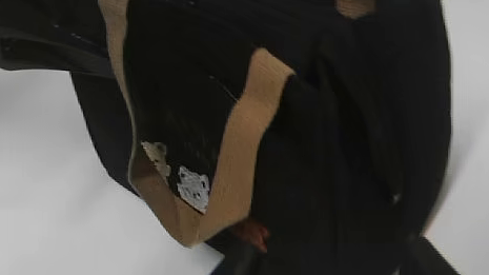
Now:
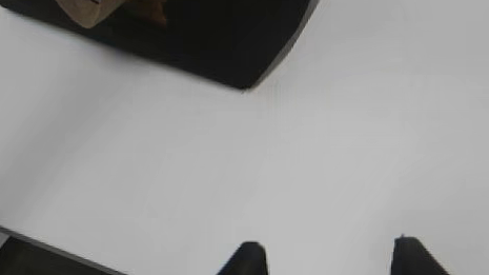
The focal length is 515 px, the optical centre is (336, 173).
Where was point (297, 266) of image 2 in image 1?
out of view
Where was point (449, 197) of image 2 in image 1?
out of view
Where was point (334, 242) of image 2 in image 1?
out of view
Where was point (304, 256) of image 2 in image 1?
out of view
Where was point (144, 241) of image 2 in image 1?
out of view
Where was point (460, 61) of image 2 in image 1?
out of view
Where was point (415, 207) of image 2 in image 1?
out of view
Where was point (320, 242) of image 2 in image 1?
out of view
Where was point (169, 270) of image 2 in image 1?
out of view
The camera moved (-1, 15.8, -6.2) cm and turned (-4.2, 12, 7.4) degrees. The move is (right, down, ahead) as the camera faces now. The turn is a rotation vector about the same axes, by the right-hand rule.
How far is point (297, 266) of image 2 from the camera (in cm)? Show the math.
In image 1: out of view, so can't triangulate
Depth ≈ 34.5 cm
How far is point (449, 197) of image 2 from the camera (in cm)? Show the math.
In image 1: out of view, so can't triangulate
Depth ≈ 37.2 cm
